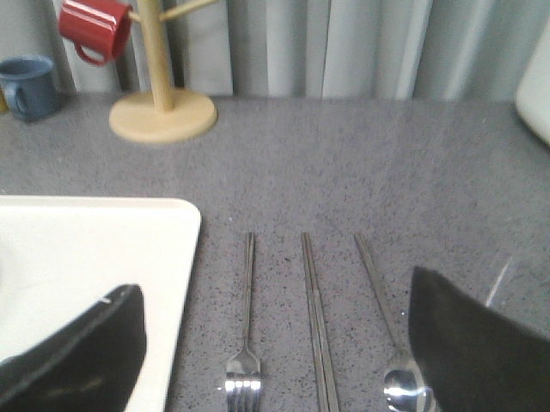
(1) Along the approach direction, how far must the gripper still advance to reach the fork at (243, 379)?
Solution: About 14.3 centimetres.
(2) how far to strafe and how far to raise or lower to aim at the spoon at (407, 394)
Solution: 9.3 centimetres right; 17.0 centimetres down.
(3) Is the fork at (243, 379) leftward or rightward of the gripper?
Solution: Left.
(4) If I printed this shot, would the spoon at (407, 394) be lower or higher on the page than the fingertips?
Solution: Lower.
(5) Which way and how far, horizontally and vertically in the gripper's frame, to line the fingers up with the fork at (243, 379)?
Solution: 2.5 centimetres left; 16.1 centimetres down.
